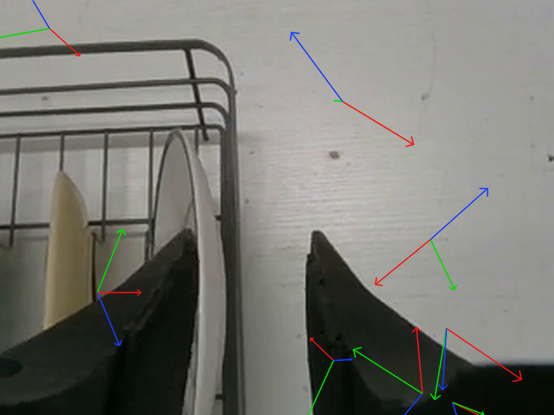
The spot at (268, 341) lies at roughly 44.1 centimeters from the camera.
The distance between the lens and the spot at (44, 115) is 47.5 centimeters.
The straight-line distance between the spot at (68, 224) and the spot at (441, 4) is 30.0 centimeters.
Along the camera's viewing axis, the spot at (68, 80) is 48.0 centimeters out.
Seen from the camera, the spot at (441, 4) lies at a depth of 47.3 centimeters.
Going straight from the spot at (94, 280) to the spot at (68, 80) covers 14.5 centimeters.
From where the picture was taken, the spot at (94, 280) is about 44.4 centimeters away.
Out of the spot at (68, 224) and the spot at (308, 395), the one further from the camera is the spot at (308, 395).
